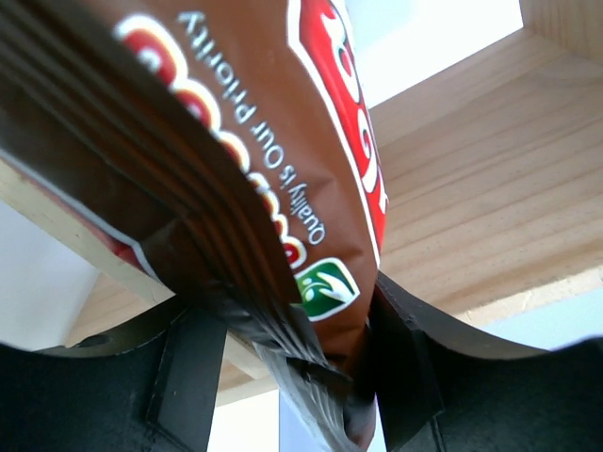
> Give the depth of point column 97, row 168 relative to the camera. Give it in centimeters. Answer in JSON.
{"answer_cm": 6.4}
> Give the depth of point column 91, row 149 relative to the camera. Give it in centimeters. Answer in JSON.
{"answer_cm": 6.2}
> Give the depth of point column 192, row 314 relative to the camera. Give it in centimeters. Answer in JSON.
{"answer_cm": 9.7}
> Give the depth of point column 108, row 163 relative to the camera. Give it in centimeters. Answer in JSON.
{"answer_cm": 6.4}
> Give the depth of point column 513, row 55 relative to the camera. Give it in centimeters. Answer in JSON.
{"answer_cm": 23.9}
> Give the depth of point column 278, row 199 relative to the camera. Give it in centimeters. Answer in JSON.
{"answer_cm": 6.9}
